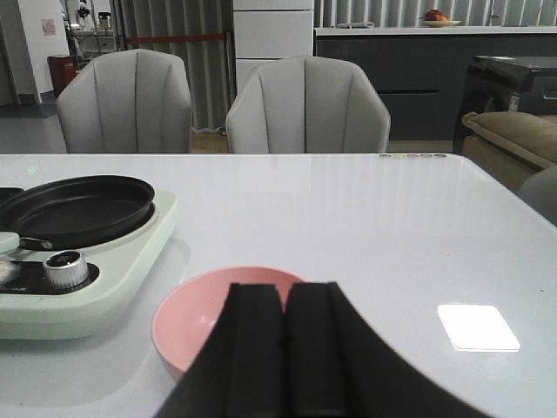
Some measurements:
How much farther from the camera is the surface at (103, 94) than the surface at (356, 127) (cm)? Roughly 30 cm.
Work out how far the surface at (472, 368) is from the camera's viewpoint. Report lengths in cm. Roughly 36 cm.
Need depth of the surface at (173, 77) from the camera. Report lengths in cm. Roughly 154 cm.
